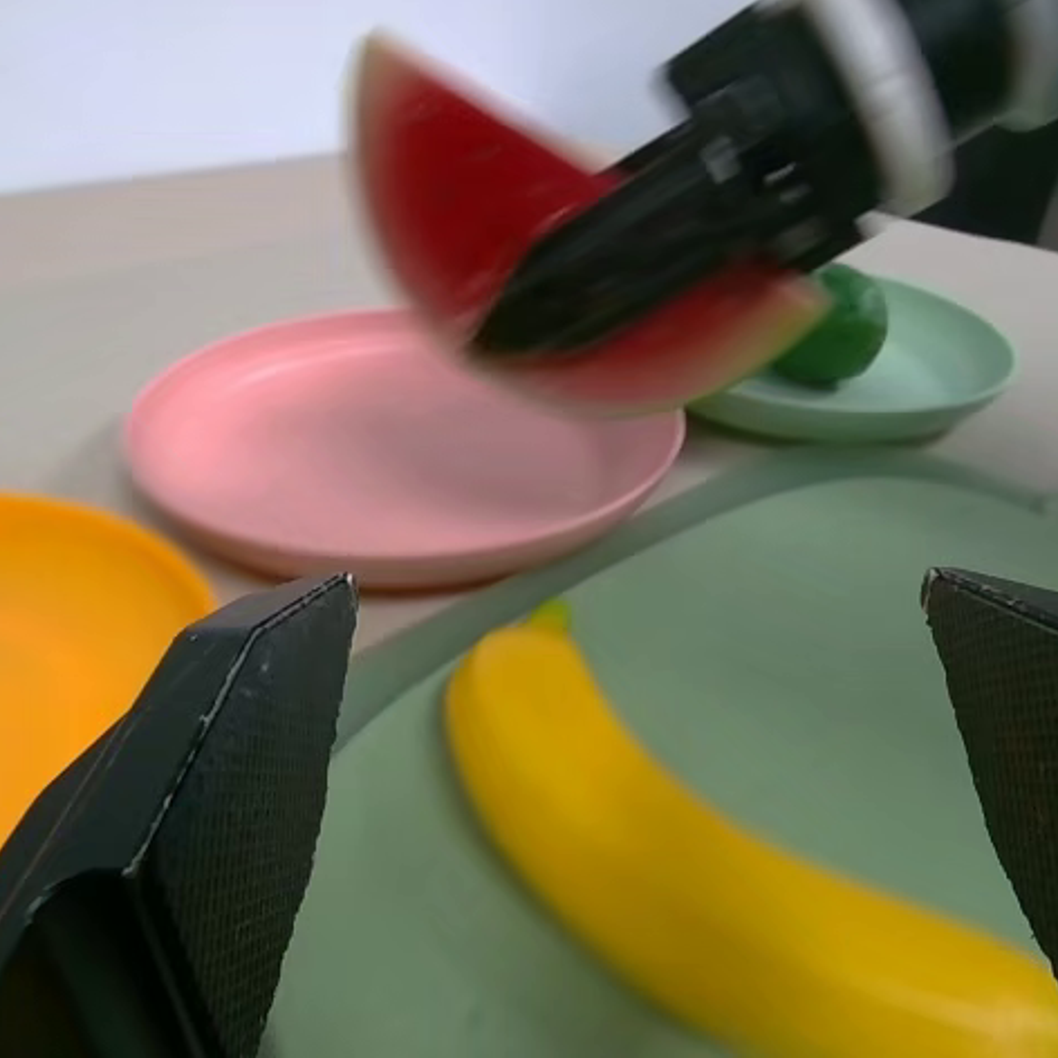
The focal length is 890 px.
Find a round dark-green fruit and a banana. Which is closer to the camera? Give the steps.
Round dark-green fruit: pixel (843, 328), depth ≈ 38.6 cm
Banana: pixel (720, 882), depth ≈ 16.1 cm
Compare the depths: 16.1 < 38.6
Answer: banana
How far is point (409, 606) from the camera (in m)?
0.264
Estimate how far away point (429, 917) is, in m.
0.176
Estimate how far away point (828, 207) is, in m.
0.196
